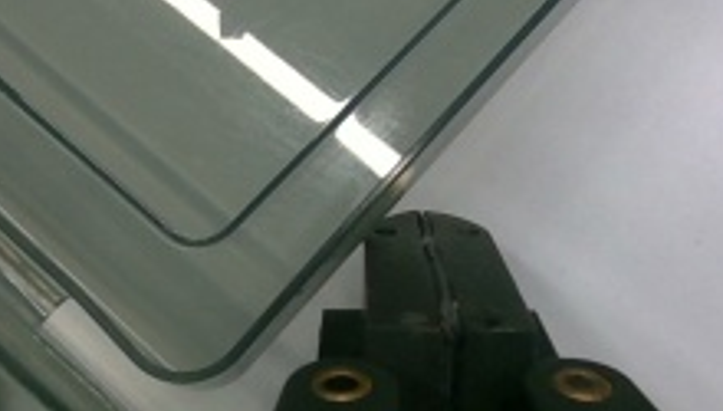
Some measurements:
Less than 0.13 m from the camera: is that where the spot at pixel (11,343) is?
yes

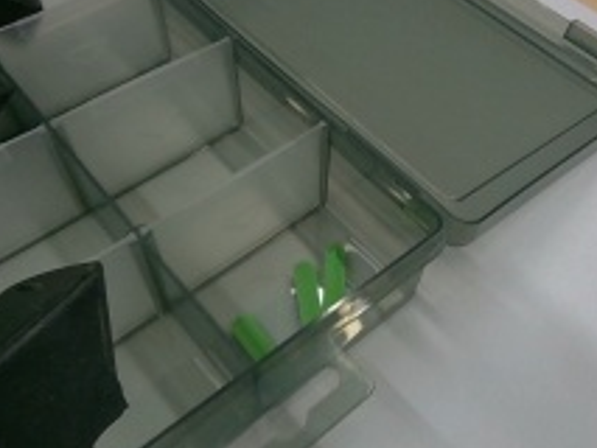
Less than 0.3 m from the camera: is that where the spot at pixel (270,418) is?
yes

